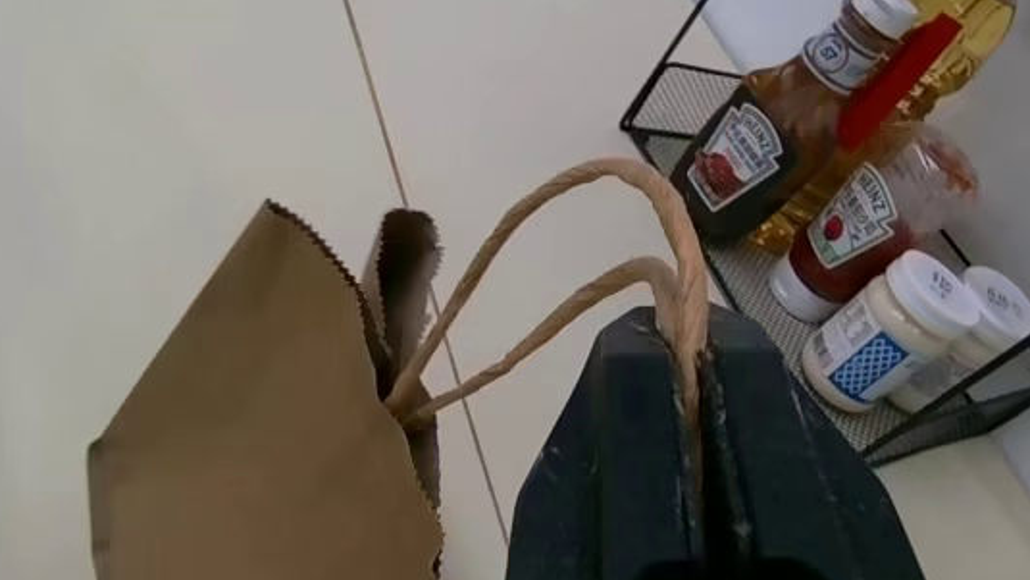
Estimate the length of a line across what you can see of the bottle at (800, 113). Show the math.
Actual span ≈ 7.0 cm
Opposite edges: (759, 72), (833, 146)
Span in pixels = √((833 - 759)² + (146 - 72)²) = 105 px
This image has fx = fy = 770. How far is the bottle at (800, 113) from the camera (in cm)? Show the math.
Distance = focal length · actual span / span in pixels = 770 · 7.0 / 105 = 51.3 cm
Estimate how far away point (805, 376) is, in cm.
50.4
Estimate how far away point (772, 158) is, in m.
0.506
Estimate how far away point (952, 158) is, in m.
0.485
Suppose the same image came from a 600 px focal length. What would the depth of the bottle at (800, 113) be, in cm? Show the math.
Distance = focal length · actual span / span in pixels = 600 · 7.0 / 105 = 40.0 cm
